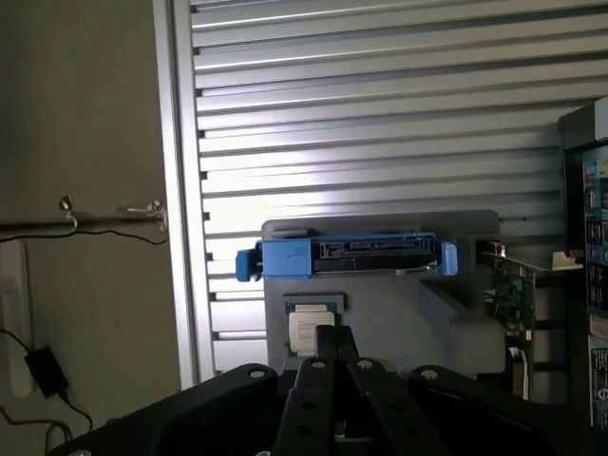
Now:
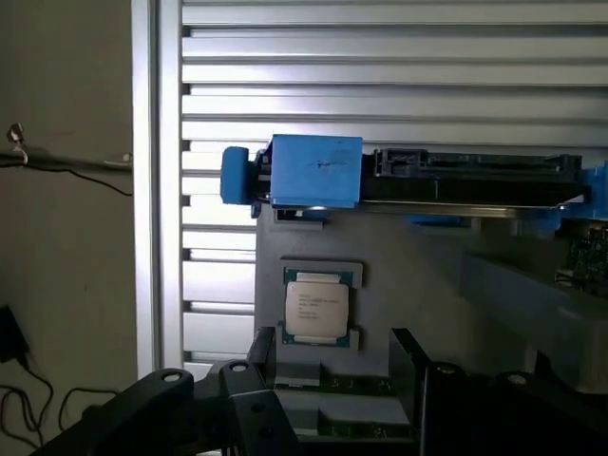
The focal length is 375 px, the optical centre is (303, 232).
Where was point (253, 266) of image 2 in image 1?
[263, 302]
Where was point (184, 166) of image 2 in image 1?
[206, 232]
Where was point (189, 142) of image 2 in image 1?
[209, 213]
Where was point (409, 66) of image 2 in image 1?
[366, 145]
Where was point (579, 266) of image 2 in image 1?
[497, 286]
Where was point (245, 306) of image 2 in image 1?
[259, 332]
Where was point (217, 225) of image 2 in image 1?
[234, 273]
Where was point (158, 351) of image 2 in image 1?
[196, 373]
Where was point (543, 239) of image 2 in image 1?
[475, 267]
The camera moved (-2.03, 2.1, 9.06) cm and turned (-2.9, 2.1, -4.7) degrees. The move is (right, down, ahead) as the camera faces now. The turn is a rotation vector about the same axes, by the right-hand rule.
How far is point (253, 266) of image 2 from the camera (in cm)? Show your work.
Match in image 1: (263, 302)
Lens distortion: small
Without the rotation = (263, 302) rotated by (2.9, -2.1, 4.7) degrees = (245, 279)
Shift in y = 279 - 266 = 13 px
Pixels from centre = 279 - 232 = 47 px
Depth = (focal length · move down - pixels from centre · move ahead) / shift = (375 · 2.1 - 47 · 9.06) / 13 = (787.5 - 425.82) / 13 = 361.68 / 13 = 27.8 cm
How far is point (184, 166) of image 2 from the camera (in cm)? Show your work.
Match in image 1: (206, 232)
Lens distortion: small
Without the rotation = (206, 232) rotated by (2.9, -2.1, 4.7) degrees = (192, 204)
Shift in y = 204 - 166 = 38 px
Pixels from centre = 204 - 232 = -28 px
Depth = (focal length · move down - pixels from centre · move ahead) / shift = (375 · 2.1 - (-28) · 9.06) / 38 = (787.5 - (-253.68)) / 38 = 1041.18 / 38 = 27.4 cm
